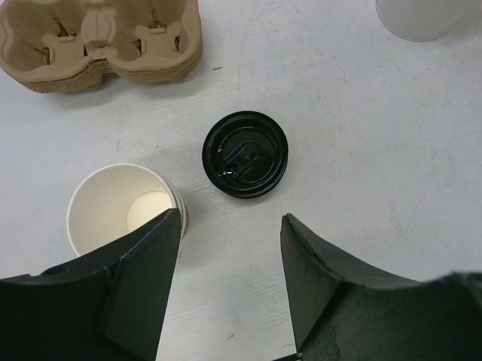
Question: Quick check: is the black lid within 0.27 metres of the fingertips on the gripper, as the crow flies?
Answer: yes

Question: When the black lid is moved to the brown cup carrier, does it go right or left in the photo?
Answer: left

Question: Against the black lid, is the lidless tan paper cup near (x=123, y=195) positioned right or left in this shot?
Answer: left

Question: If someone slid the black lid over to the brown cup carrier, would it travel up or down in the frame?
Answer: up

